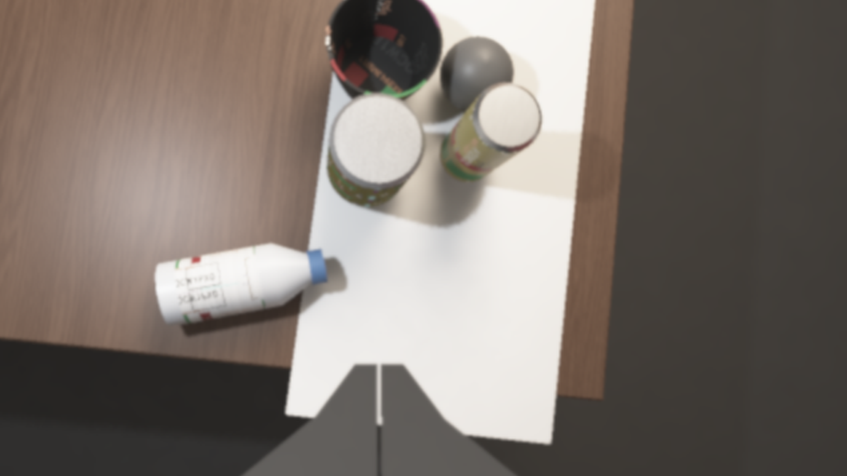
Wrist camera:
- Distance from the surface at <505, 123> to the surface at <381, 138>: 9 cm
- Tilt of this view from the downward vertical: 11°
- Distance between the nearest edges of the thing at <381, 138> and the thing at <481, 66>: 6 cm
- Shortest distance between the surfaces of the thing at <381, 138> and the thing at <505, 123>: 3 cm
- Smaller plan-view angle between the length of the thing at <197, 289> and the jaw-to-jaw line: 11°
